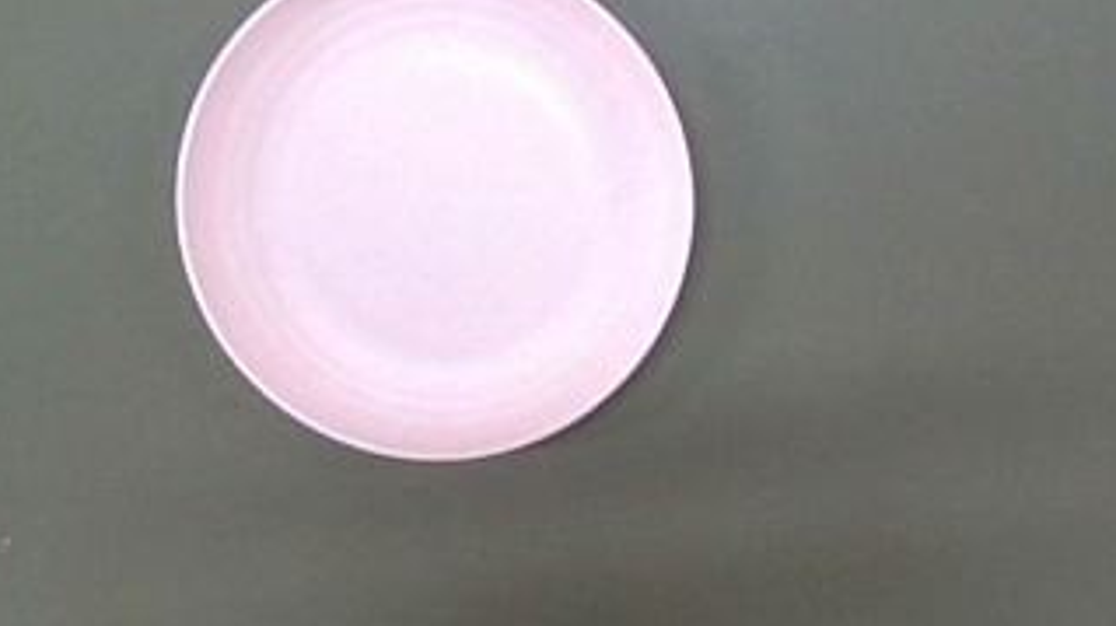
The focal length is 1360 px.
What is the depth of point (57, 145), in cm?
54.0
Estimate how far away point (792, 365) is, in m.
0.544
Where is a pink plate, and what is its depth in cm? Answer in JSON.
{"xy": [435, 194], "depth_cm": 53.1}
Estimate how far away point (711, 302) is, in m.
0.542
